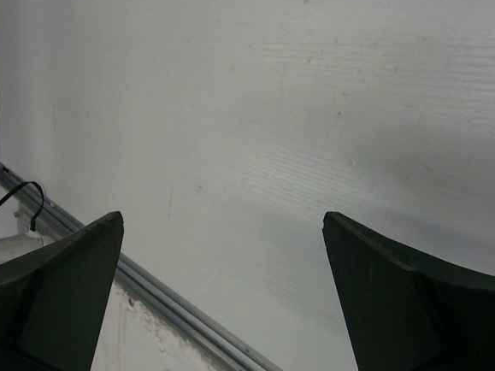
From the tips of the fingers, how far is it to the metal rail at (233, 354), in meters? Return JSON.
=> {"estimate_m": 0.195}
